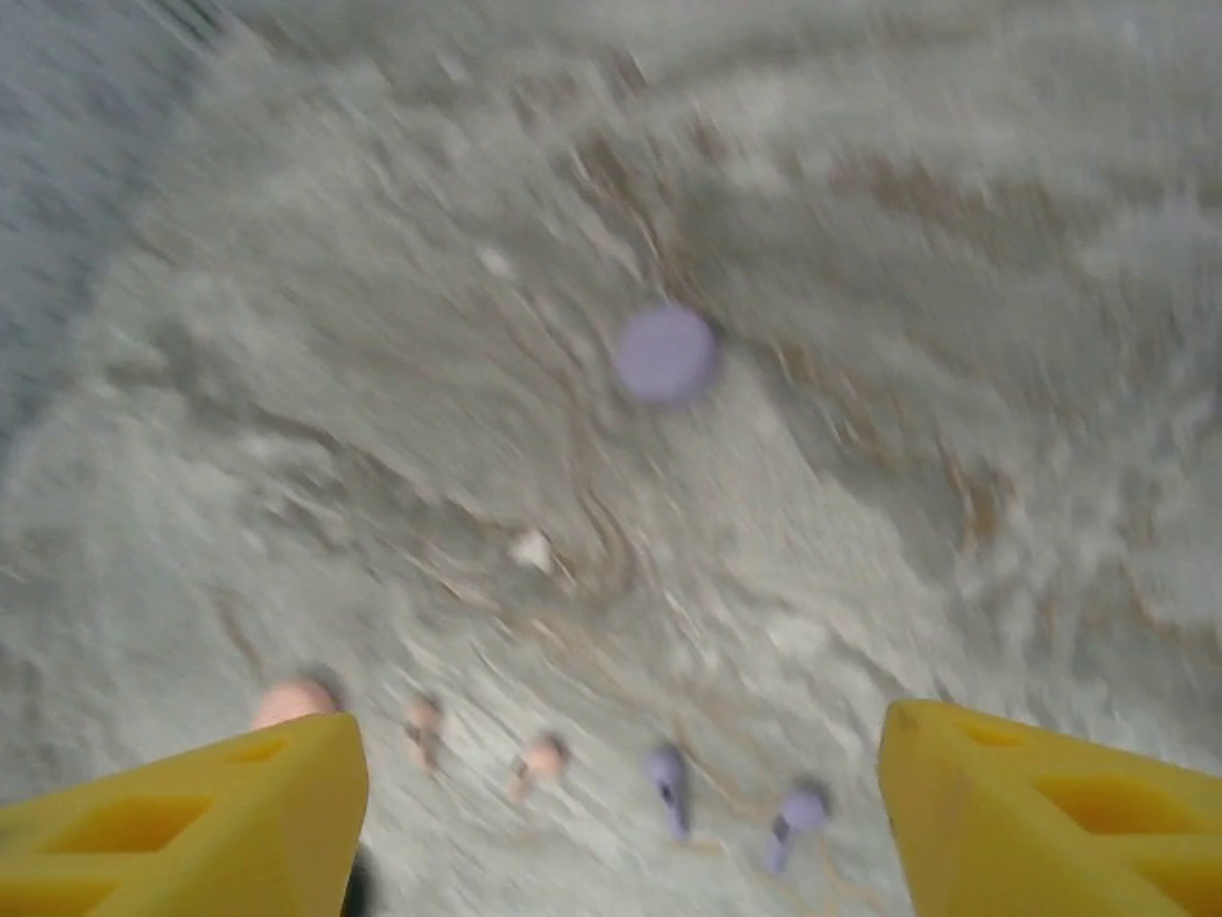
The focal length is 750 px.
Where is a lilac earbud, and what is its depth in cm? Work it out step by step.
Position in the image: (663, 765)
Endpoints: (657, 748), (689, 821)
Size in the image = sqrt((689 - 657)^2 + (821 - 748)^2) = 80 px
Actual size ≈ 3.0 cm
Distance = focal length * actual size / size in the image = 750 * 3.0 / 80 = 28.1 cm
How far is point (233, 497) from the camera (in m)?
0.48
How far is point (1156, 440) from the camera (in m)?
0.27
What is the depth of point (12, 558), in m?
0.57
